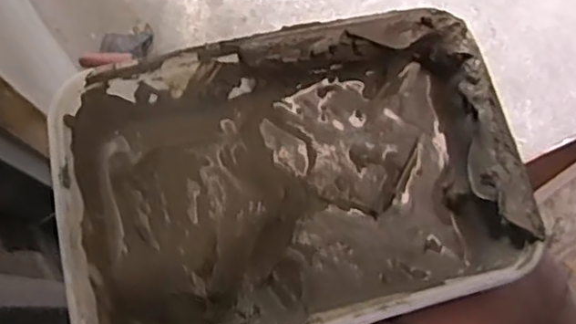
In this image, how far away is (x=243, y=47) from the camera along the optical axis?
26.0cm

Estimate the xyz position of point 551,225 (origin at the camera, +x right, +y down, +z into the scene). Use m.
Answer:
(0.140, 0.034, 0.349)

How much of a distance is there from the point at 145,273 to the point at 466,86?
0.491 ft

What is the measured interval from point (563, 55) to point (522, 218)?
1.126m

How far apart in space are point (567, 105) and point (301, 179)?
1.048m

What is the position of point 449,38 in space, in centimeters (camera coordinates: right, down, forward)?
(6.7, -5.1, 27.3)

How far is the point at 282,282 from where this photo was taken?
0.262m

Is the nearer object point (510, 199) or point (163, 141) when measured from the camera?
point (510, 199)

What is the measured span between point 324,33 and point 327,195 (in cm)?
6.7

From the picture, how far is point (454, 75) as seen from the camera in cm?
27.4

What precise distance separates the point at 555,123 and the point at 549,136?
0.026m

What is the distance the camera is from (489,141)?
25.6 centimetres

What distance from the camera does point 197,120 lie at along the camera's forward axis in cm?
27.7

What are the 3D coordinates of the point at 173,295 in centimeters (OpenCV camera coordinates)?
(-4.6, 5.4, 26.0)

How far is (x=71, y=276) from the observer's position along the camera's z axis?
224 millimetres

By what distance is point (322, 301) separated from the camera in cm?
24.9

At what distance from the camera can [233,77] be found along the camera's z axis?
268 mm

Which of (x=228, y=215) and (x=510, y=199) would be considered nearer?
(x=510, y=199)

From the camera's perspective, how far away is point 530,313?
0.268m

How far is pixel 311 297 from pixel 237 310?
1.21 inches
